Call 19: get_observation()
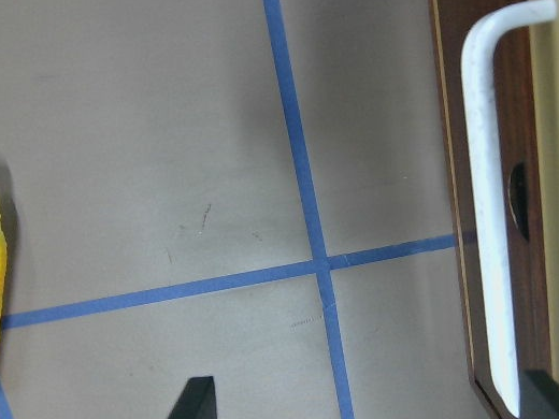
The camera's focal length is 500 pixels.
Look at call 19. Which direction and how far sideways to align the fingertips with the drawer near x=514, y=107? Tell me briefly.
Around 6.6 cm to the right.

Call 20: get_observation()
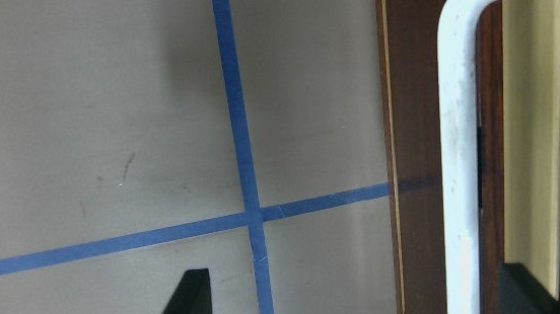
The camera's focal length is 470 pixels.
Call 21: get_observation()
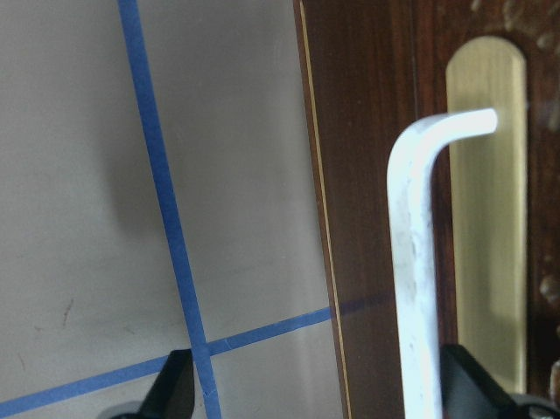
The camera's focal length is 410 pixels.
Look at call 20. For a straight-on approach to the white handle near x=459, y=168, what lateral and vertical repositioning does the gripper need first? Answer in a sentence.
The offset is 3.8 cm to the right and 3.5 cm up.

